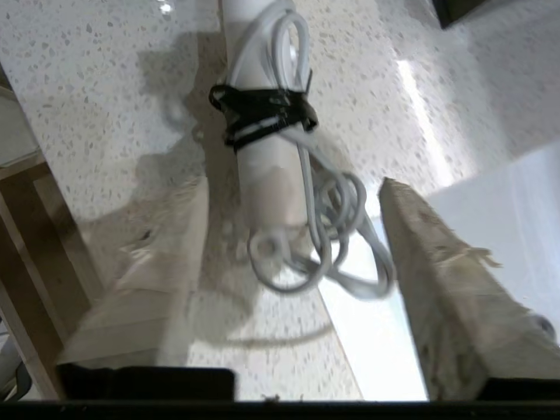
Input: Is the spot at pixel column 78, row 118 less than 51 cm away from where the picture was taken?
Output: yes
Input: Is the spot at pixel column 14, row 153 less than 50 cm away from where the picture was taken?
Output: no
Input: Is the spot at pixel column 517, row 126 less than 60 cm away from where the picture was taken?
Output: yes
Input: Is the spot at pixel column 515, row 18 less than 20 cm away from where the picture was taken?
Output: no
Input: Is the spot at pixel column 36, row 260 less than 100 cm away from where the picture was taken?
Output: yes
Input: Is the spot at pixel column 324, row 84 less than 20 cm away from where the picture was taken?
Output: no
